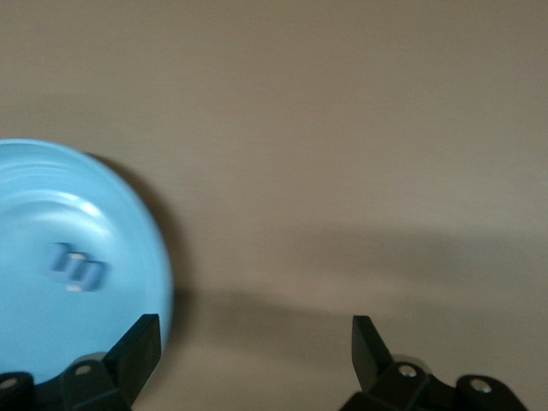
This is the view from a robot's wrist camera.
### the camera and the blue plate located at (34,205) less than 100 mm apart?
nope

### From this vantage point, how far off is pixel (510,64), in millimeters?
232 mm

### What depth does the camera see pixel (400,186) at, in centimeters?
23.2 cm

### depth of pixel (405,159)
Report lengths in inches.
9.1 in

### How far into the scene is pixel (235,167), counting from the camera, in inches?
9.2 in

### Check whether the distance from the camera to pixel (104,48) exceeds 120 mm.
yep

